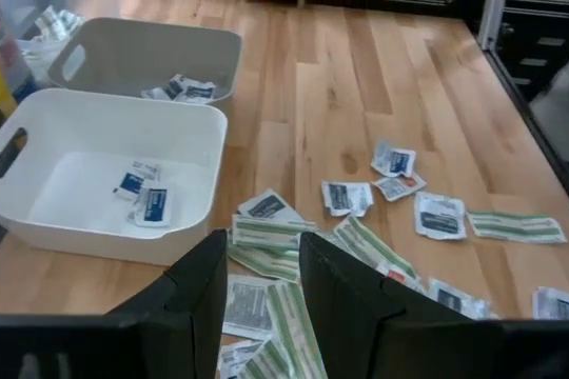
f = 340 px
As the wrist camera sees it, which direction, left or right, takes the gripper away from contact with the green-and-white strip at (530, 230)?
Left
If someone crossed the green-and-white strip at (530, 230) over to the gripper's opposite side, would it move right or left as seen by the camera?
Left
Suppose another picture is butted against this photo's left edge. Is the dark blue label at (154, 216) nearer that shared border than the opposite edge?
Yes
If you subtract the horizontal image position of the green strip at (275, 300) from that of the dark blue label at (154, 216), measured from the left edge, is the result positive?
No
